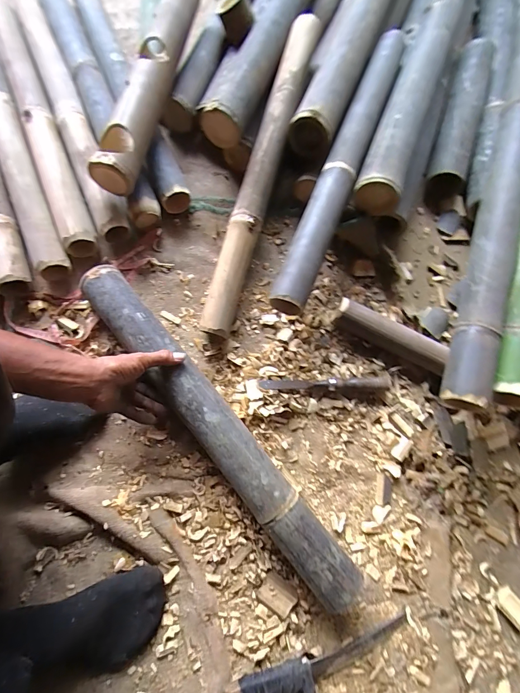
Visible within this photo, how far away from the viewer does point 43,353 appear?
0.395 metres

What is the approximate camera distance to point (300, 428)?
577 millimetres

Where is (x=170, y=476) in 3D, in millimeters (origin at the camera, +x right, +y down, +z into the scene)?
(-146, 211, 538)

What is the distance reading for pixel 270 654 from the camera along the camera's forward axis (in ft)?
1.603

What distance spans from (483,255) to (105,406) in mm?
618

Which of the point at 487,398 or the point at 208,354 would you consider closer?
the point at 487,398

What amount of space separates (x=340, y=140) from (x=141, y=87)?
366 millimetres

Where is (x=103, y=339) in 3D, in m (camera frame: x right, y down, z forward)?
(-0.271, -0.012, 0.564)

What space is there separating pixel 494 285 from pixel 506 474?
1.100 ft

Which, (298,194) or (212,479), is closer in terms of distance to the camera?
(212,479)

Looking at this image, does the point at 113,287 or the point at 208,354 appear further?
the point at 208,354

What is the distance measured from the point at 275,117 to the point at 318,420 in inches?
22.33

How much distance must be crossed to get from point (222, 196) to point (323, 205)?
23.0 cm

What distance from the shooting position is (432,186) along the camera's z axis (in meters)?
0.696

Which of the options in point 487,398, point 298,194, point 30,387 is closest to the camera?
point 30,387

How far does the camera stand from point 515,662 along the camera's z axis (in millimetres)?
521

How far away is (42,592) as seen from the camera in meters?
0.474

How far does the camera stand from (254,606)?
0.504 meters

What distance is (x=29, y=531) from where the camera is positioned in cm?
47.0

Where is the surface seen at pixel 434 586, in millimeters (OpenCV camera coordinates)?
(270, 373, 525)

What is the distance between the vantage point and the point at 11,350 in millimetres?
374

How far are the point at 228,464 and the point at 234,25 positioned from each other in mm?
830

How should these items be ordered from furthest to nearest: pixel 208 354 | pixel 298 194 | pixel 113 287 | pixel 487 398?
pixel 298 194, pixel 208 354, pixel 113 287, pixel 487 398
